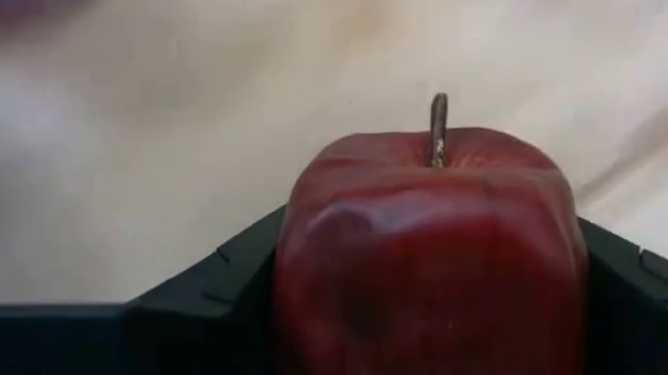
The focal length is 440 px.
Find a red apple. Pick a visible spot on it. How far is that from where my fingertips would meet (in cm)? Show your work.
Where the fingertips would meet: pixel (417, 211), depth ≈ 11.0 cm
Red apple: pixel (434, 253), depth ≈ 6.3 cm
Forward = object depth − fingertip depth = 6.3 − 11.0 = -4.7 cm
Right of the fingertips ≈ -0.2 cm
Down from the fingertips ≈ -0.2 cm
Straight-line distance = √(forward² + right² + down²) = √((-4.7)² + (-0.2)² + (-0.2)²) = 4.7 cm
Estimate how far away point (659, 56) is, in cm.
15.3
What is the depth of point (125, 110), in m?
0.140
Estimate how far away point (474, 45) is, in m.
0.149
